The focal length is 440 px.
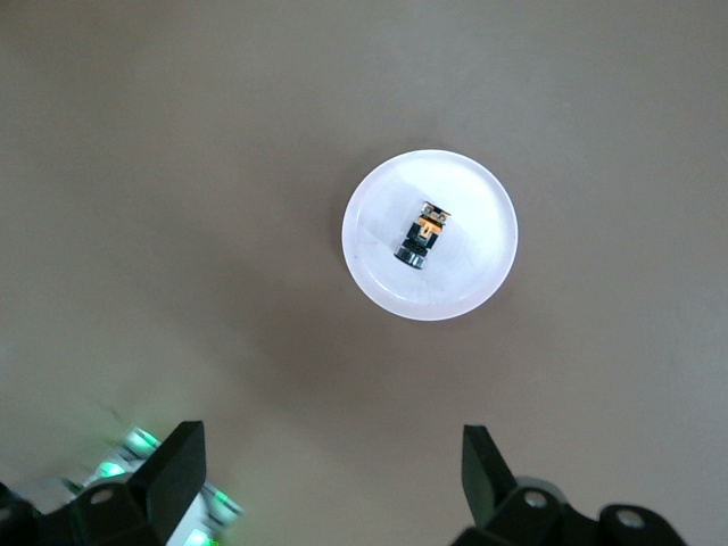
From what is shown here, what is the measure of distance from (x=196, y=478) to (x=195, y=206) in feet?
1.38

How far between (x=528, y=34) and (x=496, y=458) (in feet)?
1.39

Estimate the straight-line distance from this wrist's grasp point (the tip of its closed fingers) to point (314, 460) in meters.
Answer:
0.47

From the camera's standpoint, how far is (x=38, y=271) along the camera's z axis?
560 millimetres

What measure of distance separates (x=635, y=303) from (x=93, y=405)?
2.311 feet

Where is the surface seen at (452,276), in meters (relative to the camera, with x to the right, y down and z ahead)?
(0.095, 0.002, 0.492)

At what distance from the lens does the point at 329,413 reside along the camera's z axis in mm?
566

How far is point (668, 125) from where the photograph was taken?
1.391 feet

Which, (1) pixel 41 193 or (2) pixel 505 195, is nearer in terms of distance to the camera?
(2) pixel 505 195

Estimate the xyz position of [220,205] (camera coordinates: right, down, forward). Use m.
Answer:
(-0.169, -0.080, 0.505)

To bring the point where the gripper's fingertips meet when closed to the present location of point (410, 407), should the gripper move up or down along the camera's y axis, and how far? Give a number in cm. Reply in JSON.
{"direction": "down", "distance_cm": 10.6}

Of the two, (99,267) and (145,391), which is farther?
(145,391)

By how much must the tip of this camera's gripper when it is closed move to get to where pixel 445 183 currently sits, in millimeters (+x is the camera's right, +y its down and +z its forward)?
(93, -156, 299)

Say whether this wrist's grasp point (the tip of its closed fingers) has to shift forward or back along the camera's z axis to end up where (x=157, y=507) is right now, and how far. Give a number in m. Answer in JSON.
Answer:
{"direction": "back", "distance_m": 0.048}

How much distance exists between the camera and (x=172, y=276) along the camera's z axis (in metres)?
0.54

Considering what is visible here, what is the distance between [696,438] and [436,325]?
334 millimetres

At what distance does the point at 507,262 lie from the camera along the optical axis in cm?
47.2

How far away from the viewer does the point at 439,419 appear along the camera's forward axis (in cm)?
54.8

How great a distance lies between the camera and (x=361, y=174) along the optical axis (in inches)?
18.74

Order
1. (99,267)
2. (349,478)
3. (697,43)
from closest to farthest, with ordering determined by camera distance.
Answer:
(697,43) → (99,267) → (349,478)

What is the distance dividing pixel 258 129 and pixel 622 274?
0.42 m

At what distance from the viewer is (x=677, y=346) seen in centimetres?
48.4

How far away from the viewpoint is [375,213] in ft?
1.58

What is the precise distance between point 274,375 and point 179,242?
0.20 meters

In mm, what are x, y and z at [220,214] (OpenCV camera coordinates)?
(-170, -70, 508)

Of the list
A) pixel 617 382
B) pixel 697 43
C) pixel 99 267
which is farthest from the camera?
pixel 99 267

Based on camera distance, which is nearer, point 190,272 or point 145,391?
point 190,272
